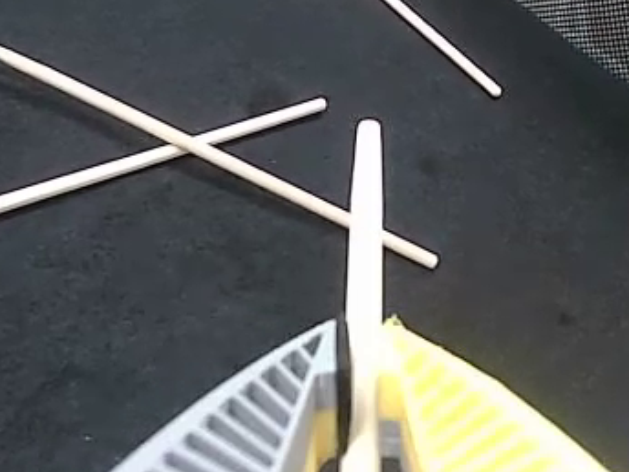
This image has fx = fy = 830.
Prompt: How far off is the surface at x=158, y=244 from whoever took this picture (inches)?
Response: From the lens, the surface at x=158, y=244 is about 12.1 in away.

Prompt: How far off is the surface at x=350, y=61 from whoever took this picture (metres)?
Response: Looking through the camera, the surface at x=350, y=61 is about 0.414 m away.

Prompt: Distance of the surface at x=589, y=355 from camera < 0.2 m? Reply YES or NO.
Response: NO

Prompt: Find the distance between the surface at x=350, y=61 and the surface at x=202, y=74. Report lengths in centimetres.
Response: The direct distance between the surface at x=350, y=61 and the surface at x=202, y=74 works out to 7.9 cm.

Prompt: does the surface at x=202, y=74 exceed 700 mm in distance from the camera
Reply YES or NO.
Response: NO

